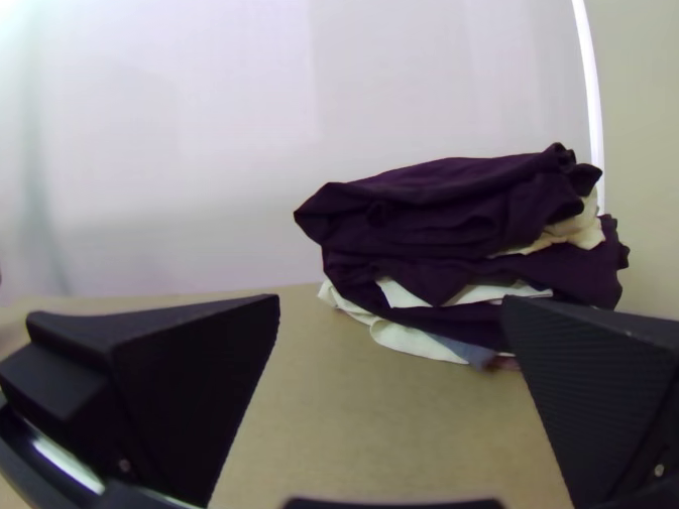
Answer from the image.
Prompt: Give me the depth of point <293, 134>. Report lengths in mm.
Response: The depth is 603 millimetres.

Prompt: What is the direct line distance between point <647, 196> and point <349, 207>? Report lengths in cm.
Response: 54.8 centimetres or so.

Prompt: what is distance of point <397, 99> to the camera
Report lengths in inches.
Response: Roughly 22.4 inches.

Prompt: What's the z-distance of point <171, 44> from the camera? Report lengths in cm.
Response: Around 54.9 centimetres.

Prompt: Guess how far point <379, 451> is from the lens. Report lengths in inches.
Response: It's roughly 8.9 inches from the lens.

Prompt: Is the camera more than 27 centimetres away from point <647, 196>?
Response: yes

